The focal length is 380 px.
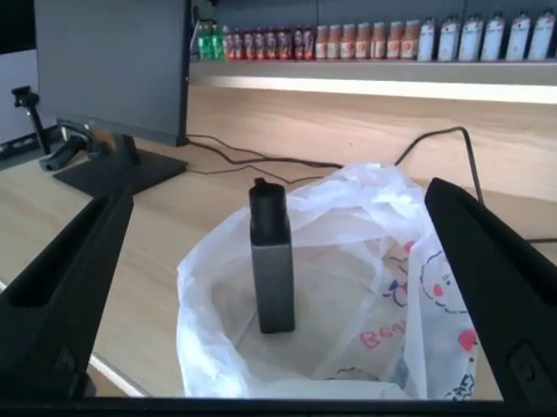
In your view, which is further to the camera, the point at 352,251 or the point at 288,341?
the point at 352,251

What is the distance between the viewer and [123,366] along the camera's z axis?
1.139ft

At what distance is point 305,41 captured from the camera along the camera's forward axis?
2.144m

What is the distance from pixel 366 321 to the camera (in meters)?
0.374

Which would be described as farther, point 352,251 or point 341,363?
point 352,251

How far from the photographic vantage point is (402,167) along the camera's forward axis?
65.0 centimetres

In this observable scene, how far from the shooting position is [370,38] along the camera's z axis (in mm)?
1968

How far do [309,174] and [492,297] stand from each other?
1.965 feet

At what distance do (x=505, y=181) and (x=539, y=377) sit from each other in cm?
57.9

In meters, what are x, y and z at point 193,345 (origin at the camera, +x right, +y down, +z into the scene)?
(-0.068, 0.109, 0.296)

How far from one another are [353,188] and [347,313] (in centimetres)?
15.2

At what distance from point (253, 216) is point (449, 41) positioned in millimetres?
1615

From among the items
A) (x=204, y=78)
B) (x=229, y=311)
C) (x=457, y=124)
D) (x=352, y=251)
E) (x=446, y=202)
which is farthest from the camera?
(x=204, y=78)

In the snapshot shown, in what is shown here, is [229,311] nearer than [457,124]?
Yes

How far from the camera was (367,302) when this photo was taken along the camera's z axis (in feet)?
1.299

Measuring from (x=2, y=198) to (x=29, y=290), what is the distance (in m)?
0.749

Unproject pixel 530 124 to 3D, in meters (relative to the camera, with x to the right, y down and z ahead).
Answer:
(0.334, -0.112, 0.525)

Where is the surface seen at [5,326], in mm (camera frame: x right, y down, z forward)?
(-49, 21, 65)

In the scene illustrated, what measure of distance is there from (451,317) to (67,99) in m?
0.743

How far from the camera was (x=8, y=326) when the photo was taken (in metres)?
0.065

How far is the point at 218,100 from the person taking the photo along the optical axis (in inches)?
31.27

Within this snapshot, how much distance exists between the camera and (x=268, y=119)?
75.0 cm

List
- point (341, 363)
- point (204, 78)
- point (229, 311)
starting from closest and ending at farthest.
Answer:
point (341, 363) < point (229, 311) < point (204, 78)
